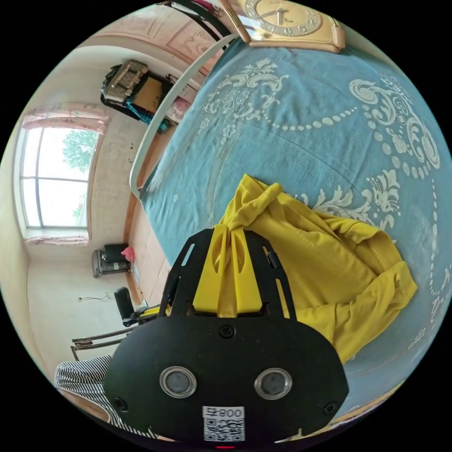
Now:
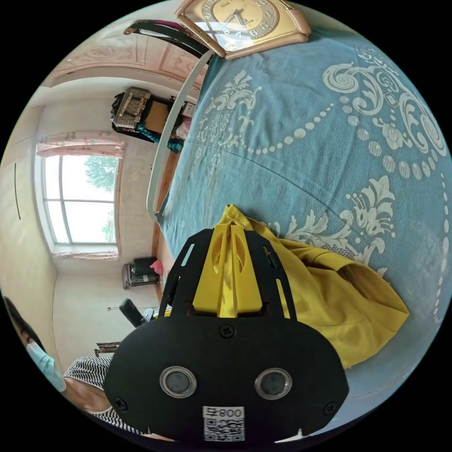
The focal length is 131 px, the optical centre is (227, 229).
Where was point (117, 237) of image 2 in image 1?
[88, 221]
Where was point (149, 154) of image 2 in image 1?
[131, 132]
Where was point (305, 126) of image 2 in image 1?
[332, 117]
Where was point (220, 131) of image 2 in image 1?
[236, 104]
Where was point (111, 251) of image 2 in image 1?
[82, 235]
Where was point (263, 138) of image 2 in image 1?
[291, 117]
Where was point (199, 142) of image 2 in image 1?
[206, 113]
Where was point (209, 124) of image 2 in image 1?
[222, 97]
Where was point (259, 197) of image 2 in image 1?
[285, 169]
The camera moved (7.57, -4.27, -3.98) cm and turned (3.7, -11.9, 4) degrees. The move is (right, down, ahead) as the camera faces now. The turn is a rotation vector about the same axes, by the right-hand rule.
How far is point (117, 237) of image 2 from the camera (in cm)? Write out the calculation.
In image 1: (88, 221)
Lens distortion: too large to triangulate
Estimated depth ≈ 260.2 cm
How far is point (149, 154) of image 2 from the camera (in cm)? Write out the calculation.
In image 1: (131, 132)
Lens distortion: too large to triangulate
Estimated depth ≈ 201.7 cm
